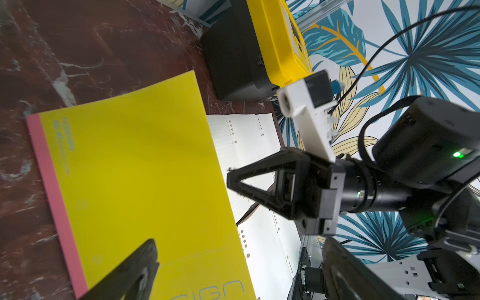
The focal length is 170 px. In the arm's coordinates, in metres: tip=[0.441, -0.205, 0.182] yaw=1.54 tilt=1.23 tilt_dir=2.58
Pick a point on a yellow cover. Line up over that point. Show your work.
Yellow cover: pixel (279, 34)
Spot straight below the gripper: (126, 243)
Error right in the image ~ 0.092 m
Error up in the image ~ 0.298 m
Image right, in the arm's axes = (cos(yaw), sin(yaw)) = (cos(1.54), sin(1.54)) = (0.031, 1.000)
Image up, in the arm's axes = (-sin(yaw), cos(yaw)) = (-1.000, 0.031)
Move = error right * image right + error up * image up = 0.092 * (0.031, 1.000) + 0.298 * (-1.000, 0.031) = (-0.295, 0.101) m
Goal = tip + move = (0.441, -0.205) + (-0.295, 0.101) = (0.146, -0.104) m
Distance to move = sqrt((-0.295)**2 + 0.101**2) = 0.312 m
Lined up to begin with (within 0.02 m)? 0.312 >= 0.02, so no
